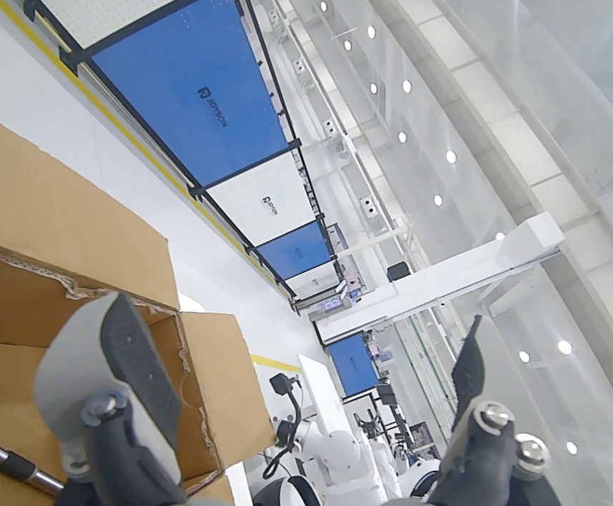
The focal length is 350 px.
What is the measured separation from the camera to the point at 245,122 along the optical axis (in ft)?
9.51

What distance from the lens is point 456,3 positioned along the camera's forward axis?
561.1cm

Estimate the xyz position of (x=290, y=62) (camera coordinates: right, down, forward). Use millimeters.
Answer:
(-316, -3714, 7230)

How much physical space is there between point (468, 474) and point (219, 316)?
53.8 cm

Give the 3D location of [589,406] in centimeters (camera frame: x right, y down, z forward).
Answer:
(426.0, 227.0, 470.2)

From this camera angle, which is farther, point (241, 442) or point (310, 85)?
point (310, 85)

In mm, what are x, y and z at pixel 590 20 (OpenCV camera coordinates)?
(3208, -2661, 3943)

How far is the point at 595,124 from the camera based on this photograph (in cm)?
432.0

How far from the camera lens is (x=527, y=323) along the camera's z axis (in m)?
5.57

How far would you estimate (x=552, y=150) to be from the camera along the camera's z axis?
4.93m

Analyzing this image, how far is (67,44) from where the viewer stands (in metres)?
2.06

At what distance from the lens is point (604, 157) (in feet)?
14.21

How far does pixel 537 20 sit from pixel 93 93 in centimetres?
524.7

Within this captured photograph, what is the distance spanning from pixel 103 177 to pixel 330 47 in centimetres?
691.2

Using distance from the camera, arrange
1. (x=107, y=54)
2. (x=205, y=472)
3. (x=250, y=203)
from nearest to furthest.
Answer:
(x=205, y=472), (x=107, y=54), (x=250, y=203)

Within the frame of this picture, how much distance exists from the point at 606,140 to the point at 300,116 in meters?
4.80

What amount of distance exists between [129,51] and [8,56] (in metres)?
0.74

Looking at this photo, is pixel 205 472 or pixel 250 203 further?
pixel 250 203

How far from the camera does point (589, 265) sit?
4.43 metres

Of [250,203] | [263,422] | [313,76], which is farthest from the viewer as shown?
[313,76]

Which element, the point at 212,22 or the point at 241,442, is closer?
the point at 241,442

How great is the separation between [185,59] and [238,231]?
1948 millimetres

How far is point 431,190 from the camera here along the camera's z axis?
6784mm
